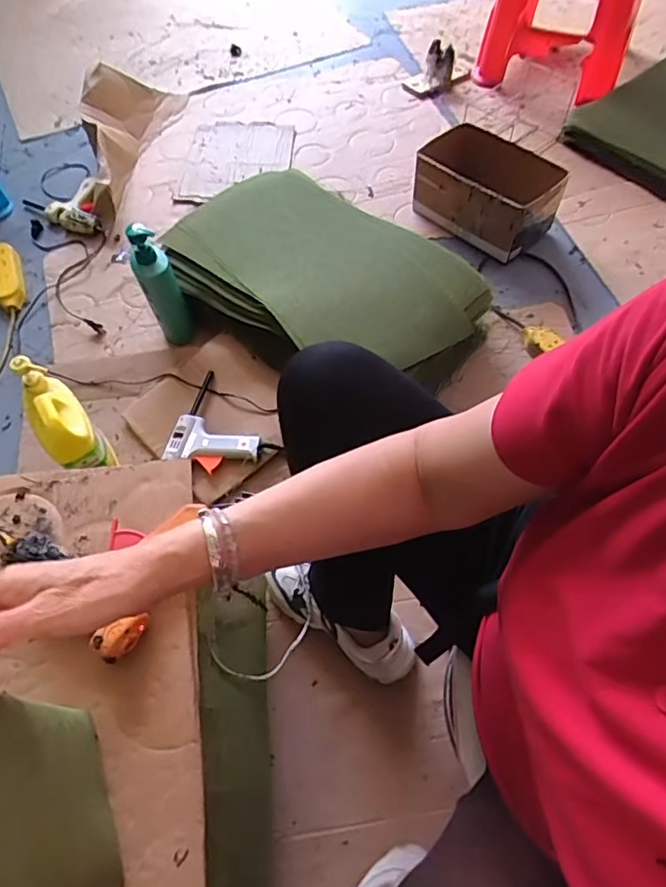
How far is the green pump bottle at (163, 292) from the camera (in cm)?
106.8
